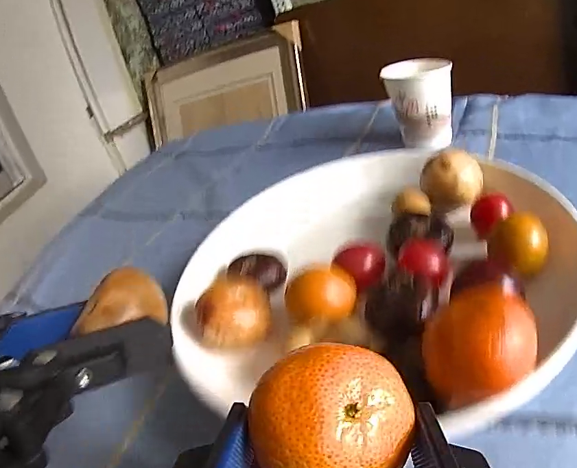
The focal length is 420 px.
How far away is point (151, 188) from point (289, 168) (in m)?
0.21

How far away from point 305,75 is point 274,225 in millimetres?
1105

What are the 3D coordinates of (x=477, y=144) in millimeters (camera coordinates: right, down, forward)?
(189, -98, 398)

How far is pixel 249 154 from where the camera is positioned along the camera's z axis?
21.81 inches

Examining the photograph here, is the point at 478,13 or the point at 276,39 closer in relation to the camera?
the point at 478,13

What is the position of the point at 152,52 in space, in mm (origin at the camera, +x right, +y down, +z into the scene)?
(-578, -780, 1606)

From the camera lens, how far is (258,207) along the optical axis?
0.34 m

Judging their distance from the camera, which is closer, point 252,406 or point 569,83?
point 252,406

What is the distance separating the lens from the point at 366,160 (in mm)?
347

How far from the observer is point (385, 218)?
320mm

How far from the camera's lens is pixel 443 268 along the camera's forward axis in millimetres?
217

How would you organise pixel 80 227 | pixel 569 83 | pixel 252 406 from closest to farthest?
1. pixel 252 406
2. pixel 80 227
3. pixel 569 83

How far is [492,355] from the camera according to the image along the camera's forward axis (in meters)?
0.13

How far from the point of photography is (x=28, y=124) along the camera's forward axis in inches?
48.05

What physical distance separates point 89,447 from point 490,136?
456 mm

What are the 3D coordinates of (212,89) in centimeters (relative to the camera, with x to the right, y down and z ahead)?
(-27.3, -51.6, 142.0)

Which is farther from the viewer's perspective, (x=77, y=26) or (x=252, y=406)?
(x=77, y=26)

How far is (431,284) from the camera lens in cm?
20.3

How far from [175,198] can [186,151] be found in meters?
0.17

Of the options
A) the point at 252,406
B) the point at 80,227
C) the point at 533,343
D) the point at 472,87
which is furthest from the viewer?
the point at 472,87

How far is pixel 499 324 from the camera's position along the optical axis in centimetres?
13.2

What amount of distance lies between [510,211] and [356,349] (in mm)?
190

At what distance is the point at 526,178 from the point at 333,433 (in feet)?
0.81
